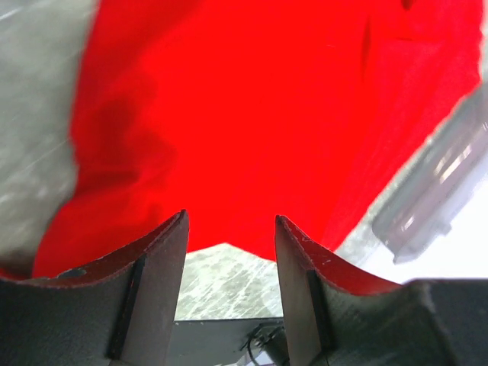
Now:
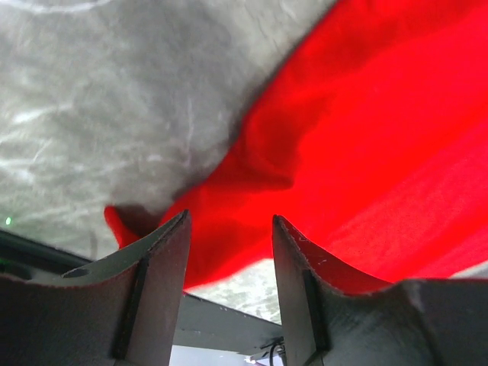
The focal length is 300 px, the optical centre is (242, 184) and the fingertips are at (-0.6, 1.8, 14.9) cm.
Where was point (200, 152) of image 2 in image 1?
[49, 177]
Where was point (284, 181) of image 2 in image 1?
[131, 176]
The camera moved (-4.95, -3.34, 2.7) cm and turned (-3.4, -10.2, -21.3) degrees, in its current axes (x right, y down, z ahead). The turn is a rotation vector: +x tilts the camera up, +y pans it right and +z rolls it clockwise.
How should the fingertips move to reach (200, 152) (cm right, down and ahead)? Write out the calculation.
Same point in image 1: (49, 177)
Lens distortion: small
With the camera's turn undone = (49, 177) rotated by (3.4, 10.2, 21.3) degrees = (132, 106)
Disparity in x = 132 - 200 = -68 px
Pixels from centre = 132 - 242 = -110 px
Depth = (focal length * move right - pixels from centre * move ahead) / disparity = (300 * (-4.95) - (-110) * 2.7) / (-68) = (-1485 - (-297)) / (-68) = -1188 / (-68) = 17.5 cm
Right of the camera = (x - centre x) * depth / focal length = (200 - 242) * 17.5 / 300 = -2.5 cm
Down from the camera = (y - centre y) * depth / focal length = (152 - 184) * 17.5 / 300 = -1.9 cm
Offset = (right, down, depth) - fingertips = (-2.5, -1.9, 17.5) - (-0.6, 1.8, 14.9) = (-1.9, -3.7, 2.6) cm
Is that point where the fingertips would close? no
